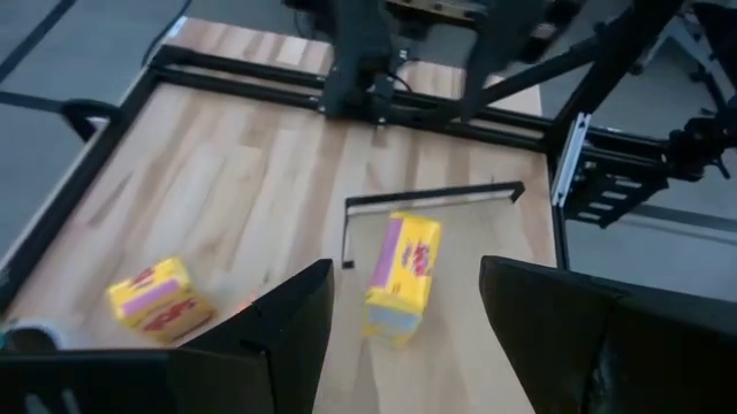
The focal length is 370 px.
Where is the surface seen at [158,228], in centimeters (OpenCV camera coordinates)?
(-31.0, 2.6, 53.9)

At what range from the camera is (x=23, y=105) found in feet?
5.540

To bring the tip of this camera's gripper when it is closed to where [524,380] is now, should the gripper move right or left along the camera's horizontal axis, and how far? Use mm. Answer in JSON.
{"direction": "right", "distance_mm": 24}

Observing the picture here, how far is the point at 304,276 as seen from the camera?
9.3 cm

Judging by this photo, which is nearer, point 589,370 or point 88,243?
point 589,370

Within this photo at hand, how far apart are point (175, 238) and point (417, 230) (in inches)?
16.12

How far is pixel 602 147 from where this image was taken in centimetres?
69.2

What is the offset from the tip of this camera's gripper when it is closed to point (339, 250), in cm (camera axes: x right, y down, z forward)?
(-5.8, 4.0, 44.3)

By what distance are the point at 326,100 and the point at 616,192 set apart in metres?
0.595

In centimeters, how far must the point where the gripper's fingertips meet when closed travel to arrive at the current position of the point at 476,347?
28.9

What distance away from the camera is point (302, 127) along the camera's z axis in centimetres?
66.3

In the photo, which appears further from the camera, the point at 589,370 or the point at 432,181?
the point at 432,181

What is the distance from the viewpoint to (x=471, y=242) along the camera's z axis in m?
0.423

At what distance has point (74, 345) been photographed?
407mm

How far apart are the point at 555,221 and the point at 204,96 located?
2.141 ft

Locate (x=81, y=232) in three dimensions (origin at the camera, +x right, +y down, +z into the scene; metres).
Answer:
(-0.411, 0.032, 0.522)

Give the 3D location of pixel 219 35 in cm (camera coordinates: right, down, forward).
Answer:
(-31.0, -35.7, 75.2)

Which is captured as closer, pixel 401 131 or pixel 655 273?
pixel 401 131

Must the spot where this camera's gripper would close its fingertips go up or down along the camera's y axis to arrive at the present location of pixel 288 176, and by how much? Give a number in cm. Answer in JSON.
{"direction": "up", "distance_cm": 7.4}

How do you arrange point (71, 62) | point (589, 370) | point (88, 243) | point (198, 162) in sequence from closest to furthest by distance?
point (589, 370) → point (88, 243) → point (198, 162) → point (71, 62)

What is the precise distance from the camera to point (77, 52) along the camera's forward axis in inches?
74.42

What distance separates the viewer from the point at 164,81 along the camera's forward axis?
0.678 m

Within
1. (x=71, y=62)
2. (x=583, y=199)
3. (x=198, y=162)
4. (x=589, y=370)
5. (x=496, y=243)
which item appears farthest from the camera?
(x=71, y=62)

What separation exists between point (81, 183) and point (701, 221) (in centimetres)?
240.9

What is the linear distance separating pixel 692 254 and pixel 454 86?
1672 millimetres

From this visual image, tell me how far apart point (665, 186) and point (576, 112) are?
0.921 feet

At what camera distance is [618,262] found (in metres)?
1.626
